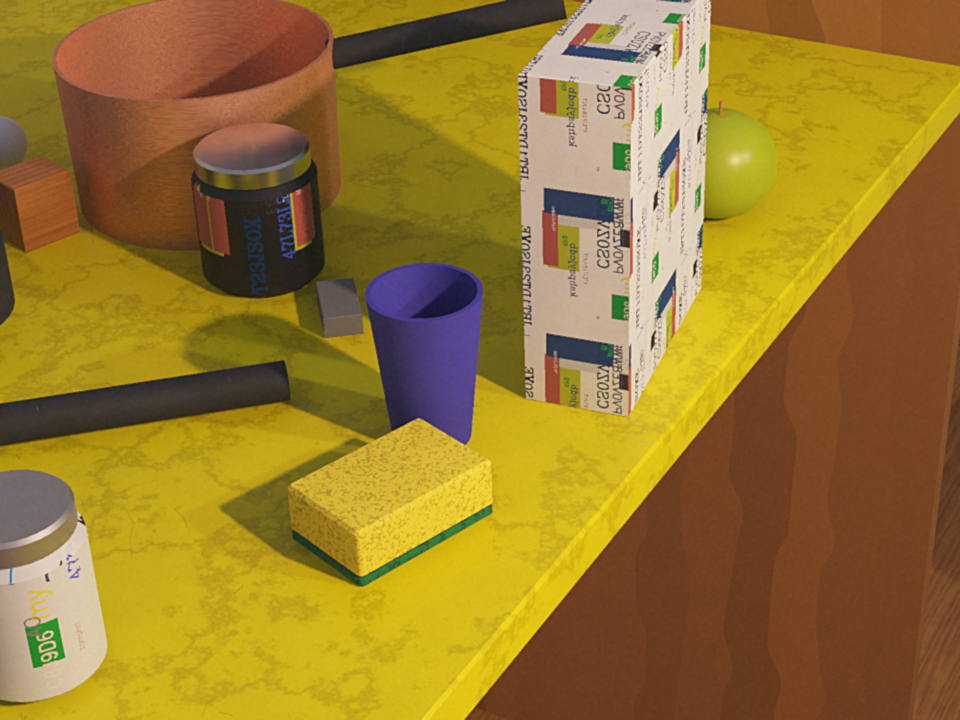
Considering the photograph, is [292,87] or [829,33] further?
[829,33]

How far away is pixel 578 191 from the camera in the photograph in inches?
40.13

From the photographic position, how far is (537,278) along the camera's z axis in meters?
1.06

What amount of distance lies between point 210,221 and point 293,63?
0.787 ft

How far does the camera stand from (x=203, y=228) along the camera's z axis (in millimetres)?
1208

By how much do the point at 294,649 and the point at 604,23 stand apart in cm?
40.1

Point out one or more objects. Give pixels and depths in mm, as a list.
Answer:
- cup [428,347]: 1010 mm
- box [611,196]: 1013 mm

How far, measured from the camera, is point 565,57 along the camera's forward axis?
1013 millimetres

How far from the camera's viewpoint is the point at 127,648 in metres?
0.92

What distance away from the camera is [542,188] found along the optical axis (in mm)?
1027

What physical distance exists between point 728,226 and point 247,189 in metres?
0.34

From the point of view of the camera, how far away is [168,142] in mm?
1239

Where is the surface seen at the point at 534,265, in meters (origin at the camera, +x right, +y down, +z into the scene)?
(0.031, -0.055, 1.055)

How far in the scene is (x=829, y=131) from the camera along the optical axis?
1.42 m

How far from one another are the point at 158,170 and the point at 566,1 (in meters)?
0.55

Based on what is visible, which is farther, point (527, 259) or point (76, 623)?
point (527, 259)

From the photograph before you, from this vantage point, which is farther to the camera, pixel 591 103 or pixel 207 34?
pixel 207 34

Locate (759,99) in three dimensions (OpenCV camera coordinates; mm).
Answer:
(225, -210, 1472)
